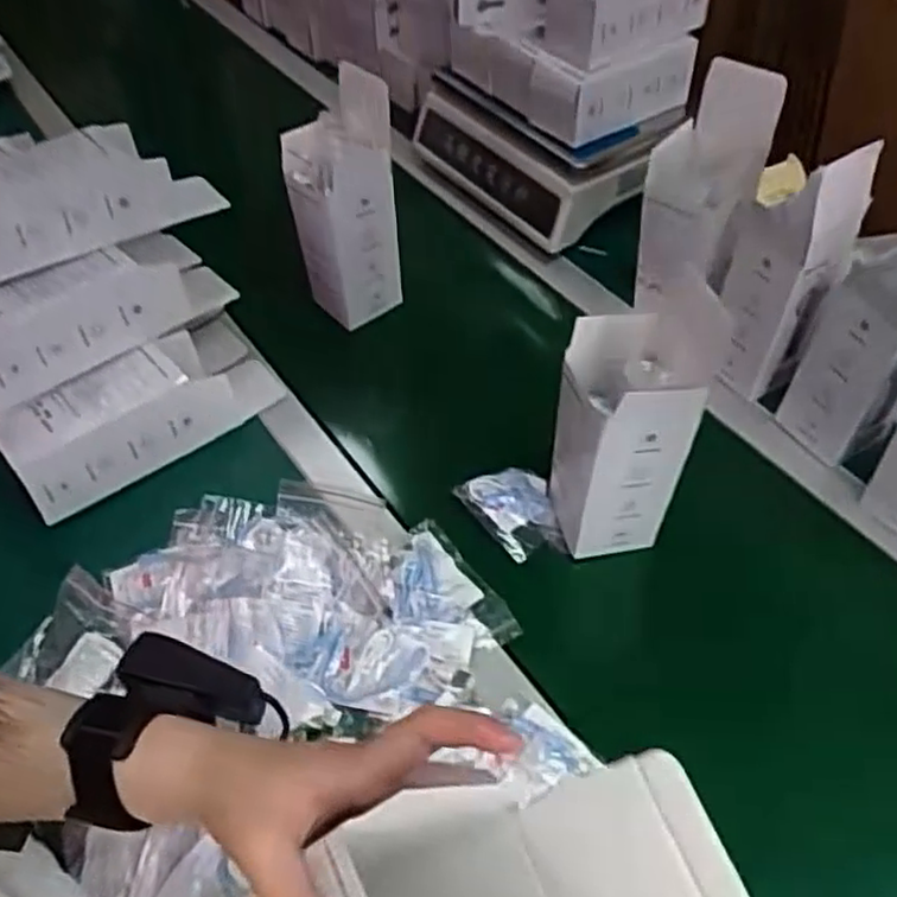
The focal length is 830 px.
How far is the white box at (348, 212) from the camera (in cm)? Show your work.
Edge pixels: (339, 65), (356, 329)
Actual size ≈ 26.3 cm
Size in the image = sqrt((356 - 339)^2 + (329 - 65)^2) = 265 px
Depth = focal length * actual size / size in the image = 830 * 26.3 / 265 = 82.4 cm
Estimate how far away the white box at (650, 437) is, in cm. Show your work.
Edge pixels: (675, 294), (586, 559)
Actual size ≈ 21.3 cm
Size in the image = sqrt((675 - 586)^2 + (559 - 294)^2) = 280 px
Depth = focal length * actual size / size in the image = 830 * 21.3 / 280 = 63.1 cm
